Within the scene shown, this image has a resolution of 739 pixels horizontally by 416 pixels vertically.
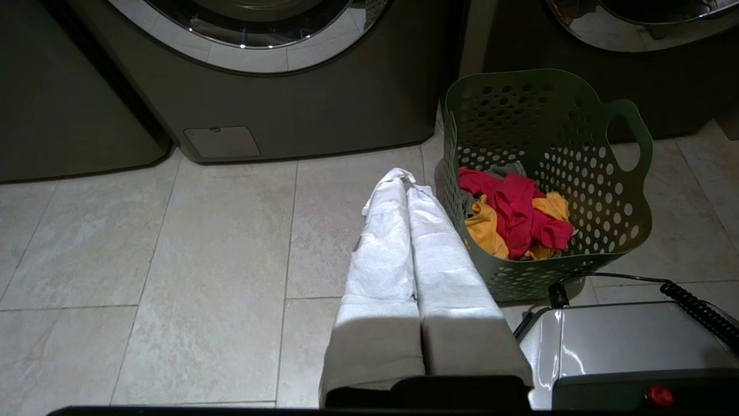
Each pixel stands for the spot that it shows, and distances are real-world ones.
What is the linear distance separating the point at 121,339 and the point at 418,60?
852 millimetres

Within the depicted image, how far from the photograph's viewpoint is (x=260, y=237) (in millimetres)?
892

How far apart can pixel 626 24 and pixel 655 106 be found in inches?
11.67

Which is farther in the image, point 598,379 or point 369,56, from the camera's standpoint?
point 369,56

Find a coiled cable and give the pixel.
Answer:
(702, 314)

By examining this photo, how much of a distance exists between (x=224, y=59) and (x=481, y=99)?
510mm

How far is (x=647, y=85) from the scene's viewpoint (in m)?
0.809

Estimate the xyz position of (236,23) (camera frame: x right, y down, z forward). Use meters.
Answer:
(-0.240, -0.334, 0.678)

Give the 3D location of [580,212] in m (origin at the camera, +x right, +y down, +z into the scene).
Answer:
(0.393, 0.009, 0.695)

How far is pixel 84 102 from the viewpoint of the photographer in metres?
0.809

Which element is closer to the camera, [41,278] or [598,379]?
[598,379]

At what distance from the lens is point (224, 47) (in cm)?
69.7

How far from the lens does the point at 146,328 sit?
791 millimetres

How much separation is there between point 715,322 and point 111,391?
3.344 ft

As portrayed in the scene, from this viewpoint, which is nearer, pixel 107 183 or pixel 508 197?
pixel 508 197

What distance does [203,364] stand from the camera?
745 mm

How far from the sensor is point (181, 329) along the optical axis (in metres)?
0.787

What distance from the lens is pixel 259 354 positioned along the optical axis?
75.1cm

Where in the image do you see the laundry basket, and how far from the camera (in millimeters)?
[544,172], 813 millimeters
